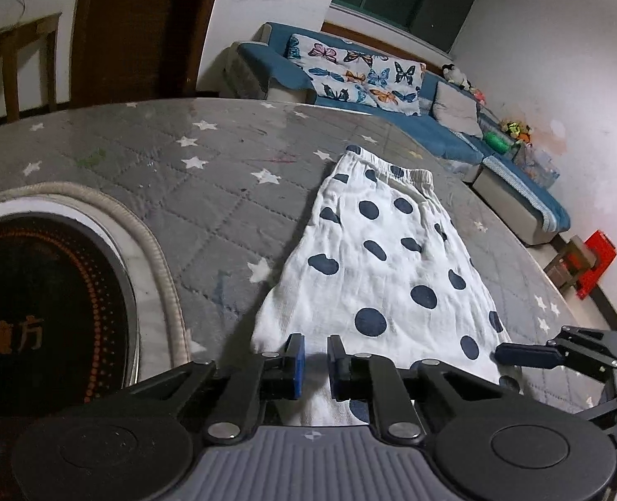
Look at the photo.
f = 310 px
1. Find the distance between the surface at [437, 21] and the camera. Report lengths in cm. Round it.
246 cm
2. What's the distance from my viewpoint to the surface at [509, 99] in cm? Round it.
233 cm
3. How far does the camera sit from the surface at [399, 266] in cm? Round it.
24 cm
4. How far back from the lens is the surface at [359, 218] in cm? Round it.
27 cm
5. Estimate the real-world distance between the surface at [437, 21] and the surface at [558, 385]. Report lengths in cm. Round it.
365 cm
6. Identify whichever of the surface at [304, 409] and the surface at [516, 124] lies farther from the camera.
The surface at [516, 124]
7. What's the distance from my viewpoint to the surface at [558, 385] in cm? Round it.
21 cm
